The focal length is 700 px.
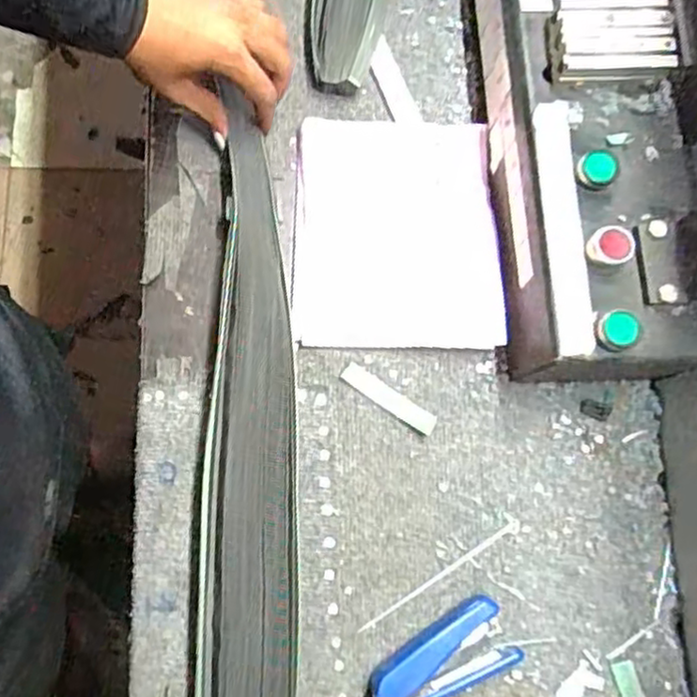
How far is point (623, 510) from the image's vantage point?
1.960 ft

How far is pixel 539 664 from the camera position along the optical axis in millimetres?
560

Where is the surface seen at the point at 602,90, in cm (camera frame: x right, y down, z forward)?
(18.4, -19.5, 57.4)

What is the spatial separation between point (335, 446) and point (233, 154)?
0.256 metres

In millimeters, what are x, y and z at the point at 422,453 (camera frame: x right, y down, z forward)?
(53, 84, 583)

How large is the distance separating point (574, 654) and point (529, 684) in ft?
0.136

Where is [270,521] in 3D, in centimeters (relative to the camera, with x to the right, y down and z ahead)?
(-6.5, 13.6, 54.5)

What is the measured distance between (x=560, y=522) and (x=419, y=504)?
0.360 feet

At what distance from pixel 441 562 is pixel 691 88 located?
398 millimetres

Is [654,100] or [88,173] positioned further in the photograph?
[88,173]

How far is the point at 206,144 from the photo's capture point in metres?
0.591

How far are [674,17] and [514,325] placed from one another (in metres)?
0.250

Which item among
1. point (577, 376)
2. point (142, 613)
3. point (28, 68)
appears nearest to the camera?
point (142, 613)

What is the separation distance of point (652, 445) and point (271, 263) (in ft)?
1.102

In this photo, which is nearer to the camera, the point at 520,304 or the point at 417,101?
the point at 520,304

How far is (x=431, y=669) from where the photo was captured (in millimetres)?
527

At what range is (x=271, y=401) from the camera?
0.564 m

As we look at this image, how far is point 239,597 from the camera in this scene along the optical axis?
530 millimetres

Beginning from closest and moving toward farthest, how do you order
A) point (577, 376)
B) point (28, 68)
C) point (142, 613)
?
point (142, 613) → point (577, 376) → point (28, 68)

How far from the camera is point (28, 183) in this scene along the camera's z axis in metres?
1.468

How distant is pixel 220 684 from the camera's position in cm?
51.7

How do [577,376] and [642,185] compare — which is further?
[577,376]

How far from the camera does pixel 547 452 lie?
597 mm
